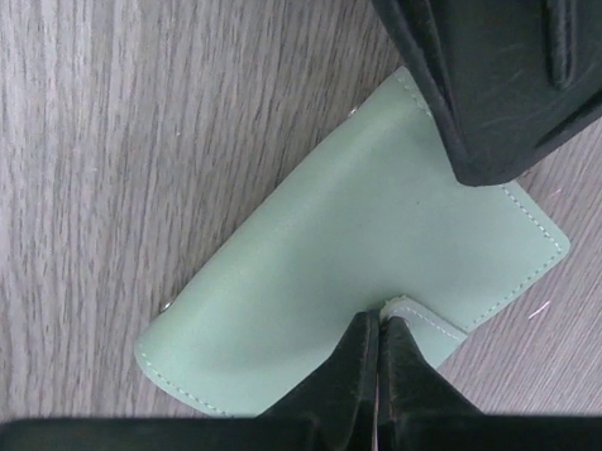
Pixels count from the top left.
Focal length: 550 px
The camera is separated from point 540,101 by 9.6 centimetres.
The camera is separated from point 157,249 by 15.6 centimetres.
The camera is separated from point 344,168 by 13.7 centimetres.
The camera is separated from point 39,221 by 14.8 centimetres.
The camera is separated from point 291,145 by 14.6 centimetres.
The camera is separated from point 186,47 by 13.1 centimetres.
